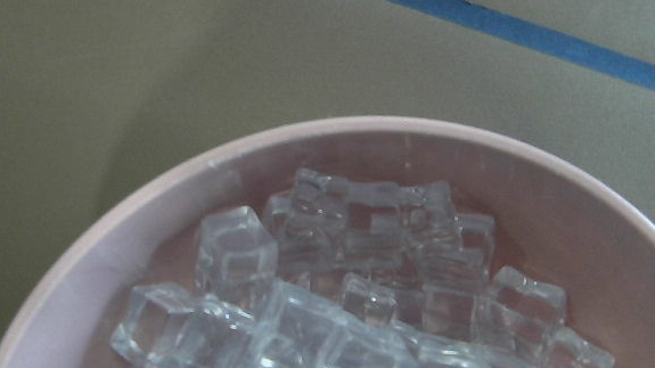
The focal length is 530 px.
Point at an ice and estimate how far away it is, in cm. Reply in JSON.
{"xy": [236, 266], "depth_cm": 17.8}
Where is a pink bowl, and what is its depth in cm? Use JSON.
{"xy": [570, 231], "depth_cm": 15.2}
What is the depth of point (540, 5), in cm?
22.0
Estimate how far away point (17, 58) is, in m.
0.214
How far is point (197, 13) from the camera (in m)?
0.215
